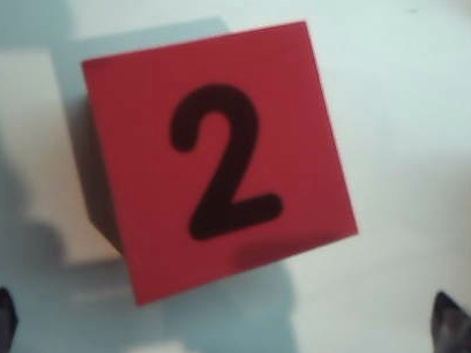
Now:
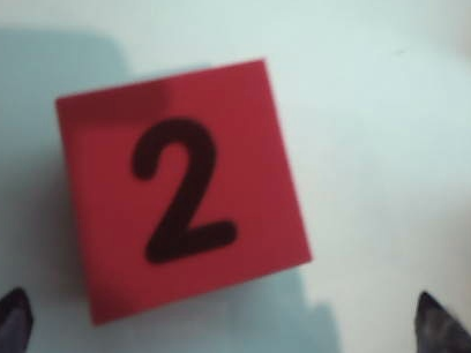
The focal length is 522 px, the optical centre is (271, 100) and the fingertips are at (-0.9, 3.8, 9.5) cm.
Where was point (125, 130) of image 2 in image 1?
[160, 97]
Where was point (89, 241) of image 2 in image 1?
[128, 218]
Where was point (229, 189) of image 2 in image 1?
[273, 160]
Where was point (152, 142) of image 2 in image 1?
[190, 111]
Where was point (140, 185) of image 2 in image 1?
[179, 157]
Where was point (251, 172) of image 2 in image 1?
[295, 142]
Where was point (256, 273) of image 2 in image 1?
[304, 247]
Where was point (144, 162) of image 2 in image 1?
[182, 132]
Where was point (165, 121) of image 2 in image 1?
[203, 88]
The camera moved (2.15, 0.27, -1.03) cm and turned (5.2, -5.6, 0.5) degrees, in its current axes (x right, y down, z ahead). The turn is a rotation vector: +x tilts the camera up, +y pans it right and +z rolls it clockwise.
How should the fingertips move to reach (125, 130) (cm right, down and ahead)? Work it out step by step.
Match in image 1: (160, 97)
Lens distortion: small
With the camera's turn undone = (160, 97) rotated by (-5.2, 5.6, -0.5) degrees = (212, 145)
Shift in x = 212 - 125 = 87 px
Pixels from centre = 212 - 271 = -59 px
Depth = (focal length * move right - pixels from centre * move ahead) / shift = (522 * 2.15 - (-59) * (-1.03)) / 87 = (1122.3 - 60.77) / 87 = 1061.53 / 87 = 12.2 cm
Right of the camera = (x - centre x) * depth / focal length = (125 - 271) * 12.2 / 522 = -3.4 cm
Down from the camera = (y - centre y) * depth / focal length = (130 - 100) * 12.2 / 522 = 0.7 cm
From the fingertips = (right, down, depth) - fingertips = (-3.4, 0.7, 12.2) - (-0.9, 3.8, 9.5) = (-2.5, -3.1, 2.7) cm
Between the fingers? no
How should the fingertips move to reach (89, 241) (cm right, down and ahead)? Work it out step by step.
Match in image 1: (128, 218)
Lens distortion: small
With the camera's turn undone = (128, 218) rotated by (-5.2, 5.6, -0.5) degrees = (180, 267)
Shift in x = 180 - 89 = 91 px
Pixels from centre = 180 - 271 = -91 px
Depth = (focal length * move right - pixels from centre * move ahead) / shift = (522 * 2.15 - (-91) * (-1.03)) / 91 = (1122.3 - 93.73) / 91 = 1028.57 / 91 = 11.3 cm
Right of the camera = (x - centre x) * depth / focal length = (89 - 271) * 11.3 / 522 = -3.9 cm
Down from the camera = (y - centre y) * depth / focal length = (241 - 100) * 11.3 / 522 = 3.1 cm
From the fingertips = (right, down, depth) - fingertips = (-3.9, 3.1, 11.3) - (-0.9, 3.8, 9.5) = (-3.0, -0.7, 1.8) cm
Between the fingers? no
